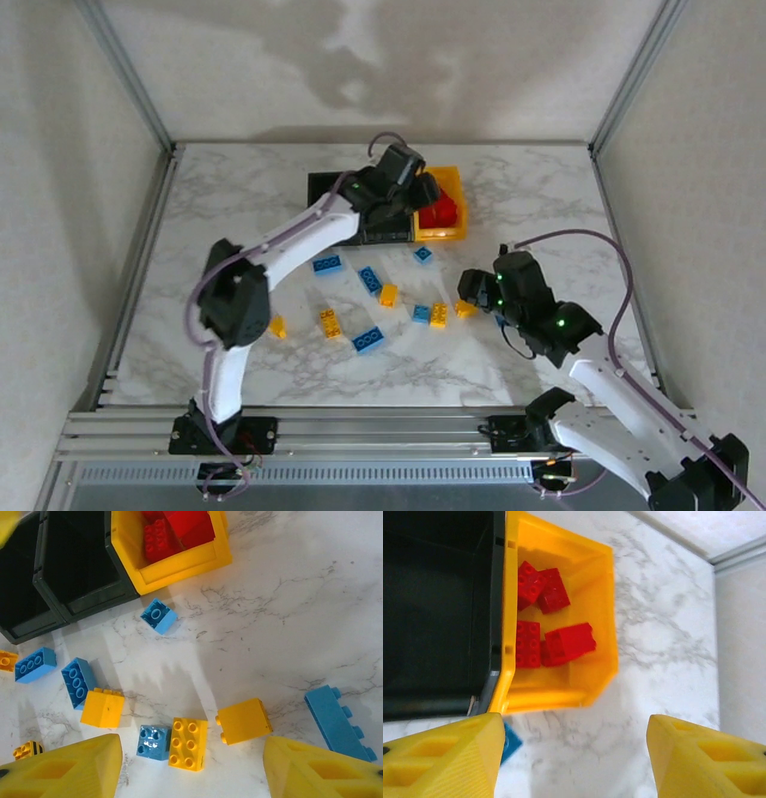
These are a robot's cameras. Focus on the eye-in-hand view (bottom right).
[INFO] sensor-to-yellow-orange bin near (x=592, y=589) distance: 27.1 cm
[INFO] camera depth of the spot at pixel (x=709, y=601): 52.4 cm
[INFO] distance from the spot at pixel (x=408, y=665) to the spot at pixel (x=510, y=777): 15.2 cm
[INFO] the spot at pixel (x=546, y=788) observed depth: 27.1 cm
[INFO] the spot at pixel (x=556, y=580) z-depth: 27.9 cm
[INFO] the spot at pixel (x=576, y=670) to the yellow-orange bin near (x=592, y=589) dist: 10.0 cm
